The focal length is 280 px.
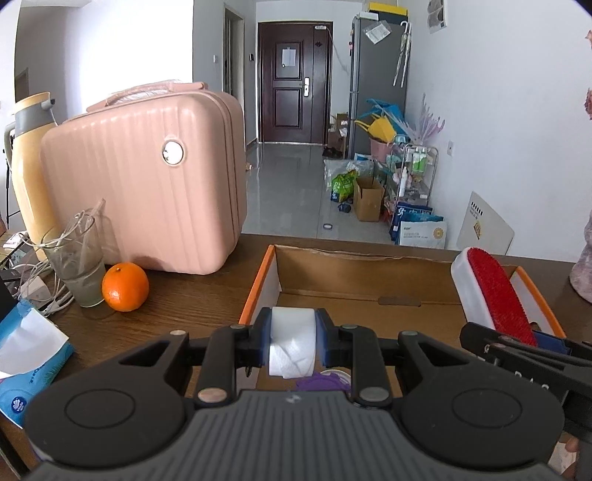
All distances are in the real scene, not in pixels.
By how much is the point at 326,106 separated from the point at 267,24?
1.739 metres

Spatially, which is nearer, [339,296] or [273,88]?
[339,296]

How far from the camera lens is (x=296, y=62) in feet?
12.126

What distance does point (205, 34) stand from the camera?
2.025 metres

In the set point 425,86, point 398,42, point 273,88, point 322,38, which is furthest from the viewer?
point 273,88

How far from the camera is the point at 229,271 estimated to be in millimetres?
378

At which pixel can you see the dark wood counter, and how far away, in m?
[192,296], 0.334 m

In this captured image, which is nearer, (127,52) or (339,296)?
(339,296)

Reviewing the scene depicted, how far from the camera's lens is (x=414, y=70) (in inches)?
79.35

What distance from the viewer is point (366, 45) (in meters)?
2.103

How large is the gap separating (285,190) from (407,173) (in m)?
1.330

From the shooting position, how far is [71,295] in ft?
1.014

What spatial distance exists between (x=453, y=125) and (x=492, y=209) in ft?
2.296

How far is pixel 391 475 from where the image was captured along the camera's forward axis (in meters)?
0.034

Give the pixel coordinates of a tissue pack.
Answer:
(30, 366)

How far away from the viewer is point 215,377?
0.066 metres

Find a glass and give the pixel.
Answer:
(80, 266)

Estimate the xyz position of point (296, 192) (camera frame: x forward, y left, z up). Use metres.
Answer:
(2.692, -0.025, 0.538)

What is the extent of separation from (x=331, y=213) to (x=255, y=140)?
2.749 m

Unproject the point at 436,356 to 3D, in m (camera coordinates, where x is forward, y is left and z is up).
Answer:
(0.080, -0.048, -0.037)
